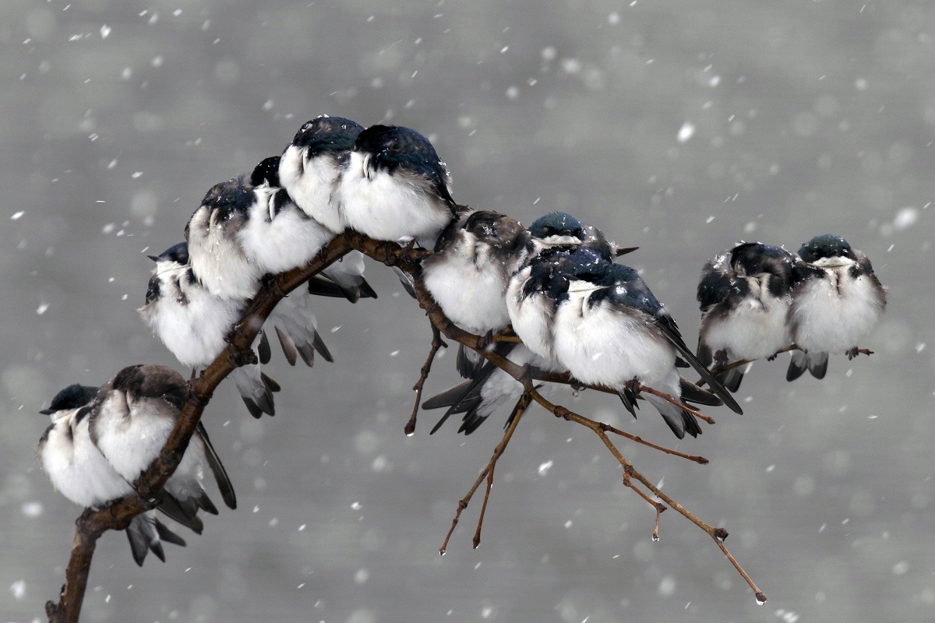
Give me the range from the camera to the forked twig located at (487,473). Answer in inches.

33.0 in

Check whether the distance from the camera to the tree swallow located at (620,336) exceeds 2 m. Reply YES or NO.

NO

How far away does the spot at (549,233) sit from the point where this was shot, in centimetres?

86.0 cm

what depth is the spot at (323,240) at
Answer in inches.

36.6 in

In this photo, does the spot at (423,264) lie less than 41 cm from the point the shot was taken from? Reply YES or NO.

NO

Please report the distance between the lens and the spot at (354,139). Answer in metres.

0.942 m

